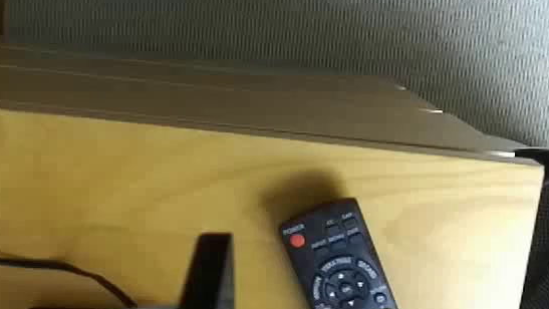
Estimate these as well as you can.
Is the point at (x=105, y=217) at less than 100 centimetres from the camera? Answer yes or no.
Yes.
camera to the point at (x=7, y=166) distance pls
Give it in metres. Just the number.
0.452
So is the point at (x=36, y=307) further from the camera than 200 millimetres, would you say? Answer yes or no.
Yes.
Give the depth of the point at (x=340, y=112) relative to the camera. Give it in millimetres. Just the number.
594
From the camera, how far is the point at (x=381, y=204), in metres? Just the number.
0.448
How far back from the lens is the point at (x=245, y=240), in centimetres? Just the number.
45.5
